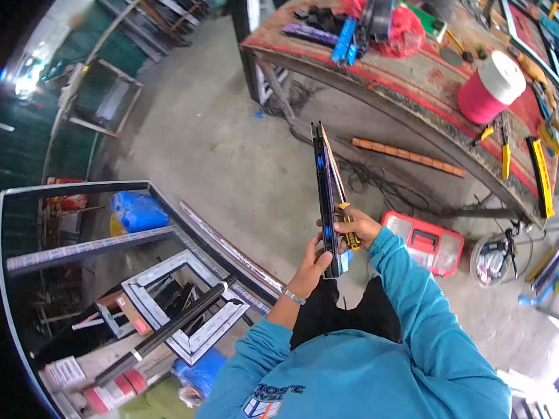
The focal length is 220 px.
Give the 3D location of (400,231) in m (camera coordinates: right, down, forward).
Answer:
(0.568, 0.108, 0.903)

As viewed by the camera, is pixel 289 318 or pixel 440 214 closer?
pixel 289 318

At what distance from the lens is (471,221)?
914 mm

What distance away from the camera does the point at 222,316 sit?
1029 mm

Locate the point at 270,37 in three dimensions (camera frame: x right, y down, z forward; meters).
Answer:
(-0.056, -0.560, 0.544)

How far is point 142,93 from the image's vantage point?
174.1 centimetres

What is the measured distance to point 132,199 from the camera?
1243 mm

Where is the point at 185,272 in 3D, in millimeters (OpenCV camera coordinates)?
(-1103, 718, 2258)

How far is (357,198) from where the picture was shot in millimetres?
1182

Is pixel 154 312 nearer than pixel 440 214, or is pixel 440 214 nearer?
pixel 154 312

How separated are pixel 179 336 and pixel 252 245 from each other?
0.709 metres

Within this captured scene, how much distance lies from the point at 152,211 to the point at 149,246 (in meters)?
0.249

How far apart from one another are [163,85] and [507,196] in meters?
2.558

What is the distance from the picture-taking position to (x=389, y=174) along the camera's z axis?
3.644 feet

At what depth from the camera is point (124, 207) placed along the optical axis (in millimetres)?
1125

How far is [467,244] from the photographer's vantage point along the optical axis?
2.797 feet

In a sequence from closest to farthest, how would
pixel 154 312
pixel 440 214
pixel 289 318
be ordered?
pixel 289 318, pixel 154 312, pixel 440 214

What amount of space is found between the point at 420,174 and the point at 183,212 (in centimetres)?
157.2

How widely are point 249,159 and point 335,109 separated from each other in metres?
0.632

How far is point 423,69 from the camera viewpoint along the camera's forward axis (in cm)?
41.0

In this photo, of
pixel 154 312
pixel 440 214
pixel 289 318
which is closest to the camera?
pixel 289 318

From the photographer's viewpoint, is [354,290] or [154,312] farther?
[354,290]

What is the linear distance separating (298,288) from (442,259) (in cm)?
88.2
